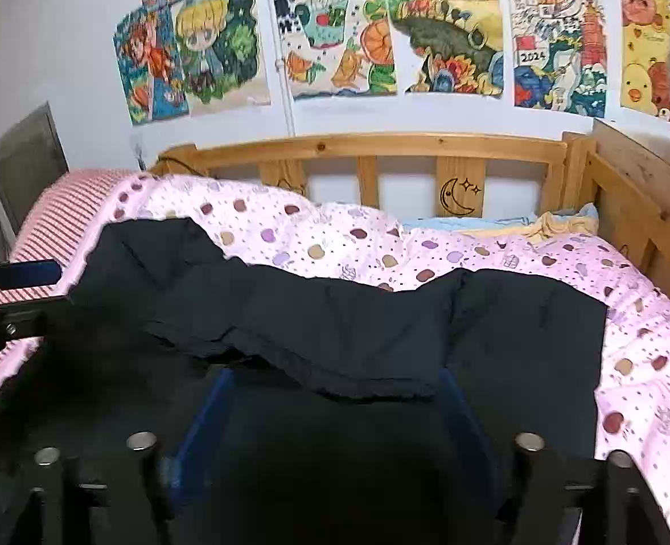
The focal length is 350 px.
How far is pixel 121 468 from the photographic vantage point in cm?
6.1

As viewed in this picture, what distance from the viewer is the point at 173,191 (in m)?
0.43

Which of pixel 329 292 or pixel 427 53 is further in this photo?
pixel 427 53

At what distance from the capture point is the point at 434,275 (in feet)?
1.14

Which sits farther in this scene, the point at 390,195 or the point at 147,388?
the point at 390,195

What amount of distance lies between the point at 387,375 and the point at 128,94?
112.4cm

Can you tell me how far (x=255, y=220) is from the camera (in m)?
0.42

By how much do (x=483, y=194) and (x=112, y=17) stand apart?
1.20 m

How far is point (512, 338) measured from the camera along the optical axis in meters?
0.22

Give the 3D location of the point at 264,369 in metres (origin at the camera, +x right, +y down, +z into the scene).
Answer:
(-0.049, 0.067, 0.233)

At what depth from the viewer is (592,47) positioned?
0.52 metres

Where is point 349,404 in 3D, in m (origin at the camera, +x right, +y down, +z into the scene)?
(0.009, 0.084, 0.213)

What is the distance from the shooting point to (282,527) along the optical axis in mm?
145

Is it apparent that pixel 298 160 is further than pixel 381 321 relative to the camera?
Yes

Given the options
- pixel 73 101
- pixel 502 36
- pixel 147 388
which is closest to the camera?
pixel 147 388

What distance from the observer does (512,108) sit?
680mm

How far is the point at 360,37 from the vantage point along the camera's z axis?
0.67 m

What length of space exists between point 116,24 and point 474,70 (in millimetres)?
1030

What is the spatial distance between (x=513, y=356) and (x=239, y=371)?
18.8cm

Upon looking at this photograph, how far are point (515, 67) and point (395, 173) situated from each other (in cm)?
40.2

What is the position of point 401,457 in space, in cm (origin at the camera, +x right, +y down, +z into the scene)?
(3.8, 10.5, 17.9)

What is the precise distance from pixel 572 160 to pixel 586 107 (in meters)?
0.16

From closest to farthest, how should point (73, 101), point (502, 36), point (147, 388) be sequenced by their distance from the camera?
1. point (147, 388)
2. point (502, 36)
3. point (73, 101)
